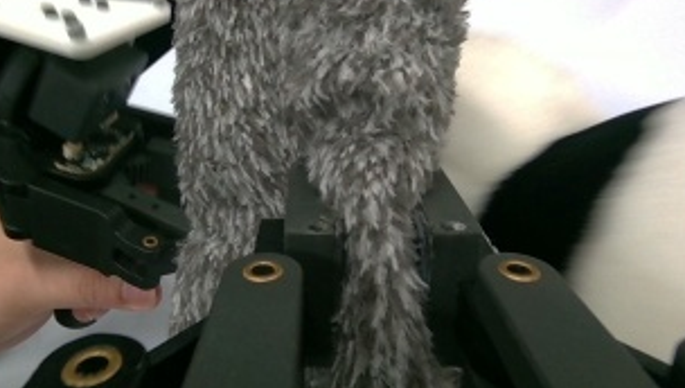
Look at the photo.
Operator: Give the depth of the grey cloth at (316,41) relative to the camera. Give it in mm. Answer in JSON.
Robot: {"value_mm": 92}
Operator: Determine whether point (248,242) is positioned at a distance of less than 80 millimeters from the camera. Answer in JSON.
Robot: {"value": false}
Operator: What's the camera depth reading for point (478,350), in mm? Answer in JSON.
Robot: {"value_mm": 74}
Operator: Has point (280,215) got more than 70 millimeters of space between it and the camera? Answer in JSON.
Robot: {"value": true}
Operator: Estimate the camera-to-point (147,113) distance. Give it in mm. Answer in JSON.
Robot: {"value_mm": 231}
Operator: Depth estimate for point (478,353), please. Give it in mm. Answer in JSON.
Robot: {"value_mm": 74}
